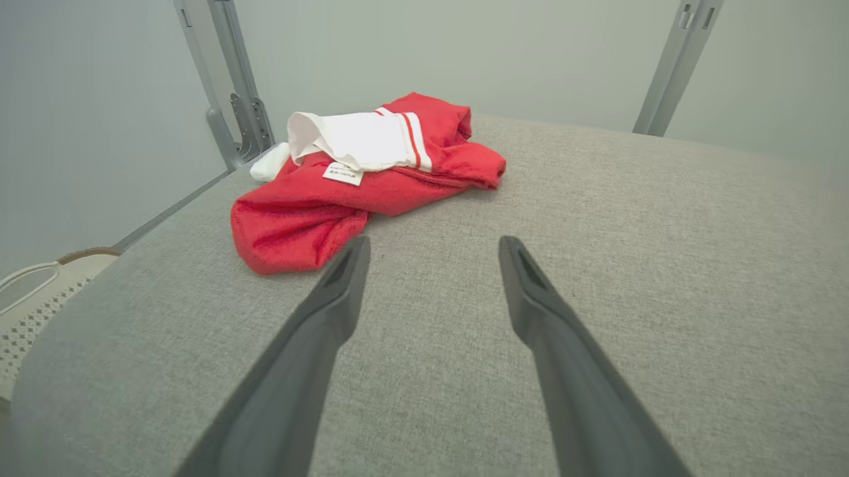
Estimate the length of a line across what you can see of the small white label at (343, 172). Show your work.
Real size ≈ 2.6 cm
Edges: (326, 168), (362, 178)
Size in the image = sqrt((362 - 326)^2 + (178 - 168)^2) = 37 px
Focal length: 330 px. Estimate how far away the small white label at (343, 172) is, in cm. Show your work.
Distance = focal length * real size / size in the image = 330 * 2.6 / 37 = 23.2 cm
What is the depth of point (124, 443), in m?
0.15
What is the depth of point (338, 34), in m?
0.74
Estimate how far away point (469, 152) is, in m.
0.28
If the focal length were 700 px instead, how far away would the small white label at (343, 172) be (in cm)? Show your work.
Distance = focal length * real size / size in the image = 700 * 2.6 / 37 = 49.2 cm
